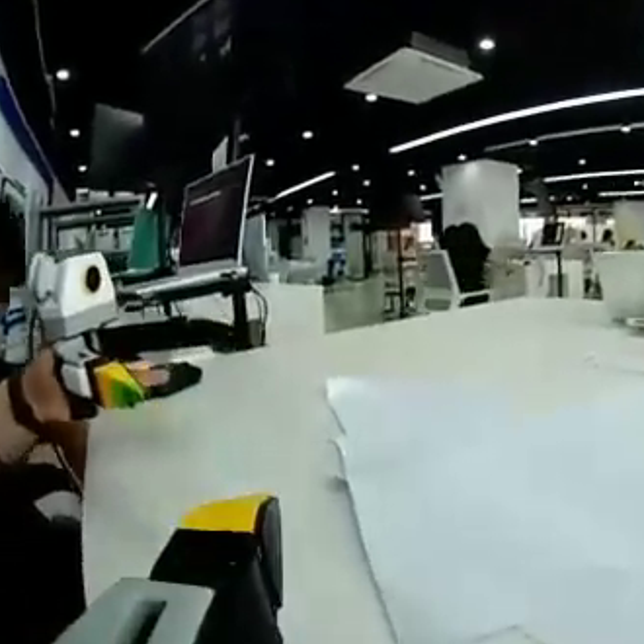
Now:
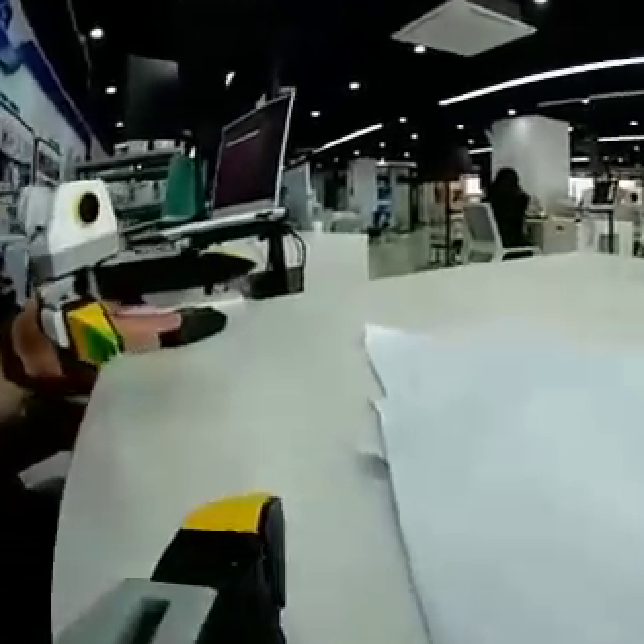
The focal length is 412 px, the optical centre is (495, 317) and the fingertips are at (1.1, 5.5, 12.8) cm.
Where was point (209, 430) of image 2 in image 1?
[199, 465]
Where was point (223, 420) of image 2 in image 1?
[210, 457]
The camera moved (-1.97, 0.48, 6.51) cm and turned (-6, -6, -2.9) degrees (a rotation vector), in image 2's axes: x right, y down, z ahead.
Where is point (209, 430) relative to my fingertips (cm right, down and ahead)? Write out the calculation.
Same point in image 1: (199, 465)
Lens distortion: too large to triangulate
Depth by eye ≈ 21.7 cm
Right of the camera ≈ -18.9 cm
Down from the camera ≈ 7.5 cm
From the fingertips = (right, down, depth) − fingertips = (-18.9, 7.5, 21.7) − (1.1, 5.5, 12.8) = (-20.0, 2.0, 8.9) cm
Between the fingers? no
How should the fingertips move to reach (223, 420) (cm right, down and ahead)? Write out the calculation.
Same point in image 1: (210, 457)
Lens distortion: too large to triangulate
Depth by eye ≈ 23.2 cm
Right of the camera ≈ -18.7 cm
Down from the camera ≈ 7.1 cm
From the fingertips = (right, down, depth) − fingertips = (-18.7, 7.1, 23.2) − (1.1, 5.5, 12.8) = (-19.8, 1.6, 10.4) cm
Between the fingers? no
